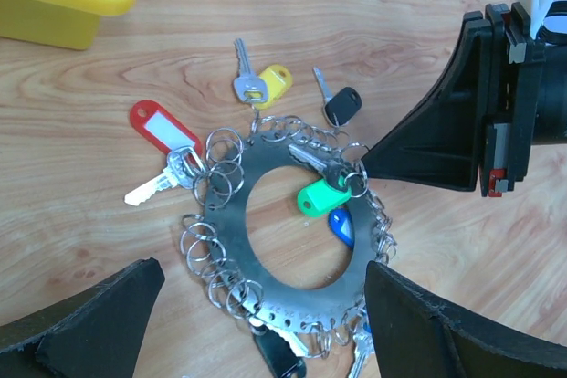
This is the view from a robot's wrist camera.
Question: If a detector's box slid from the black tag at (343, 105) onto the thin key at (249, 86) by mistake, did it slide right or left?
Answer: left

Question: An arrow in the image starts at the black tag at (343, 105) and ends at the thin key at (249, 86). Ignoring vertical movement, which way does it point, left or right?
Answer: left

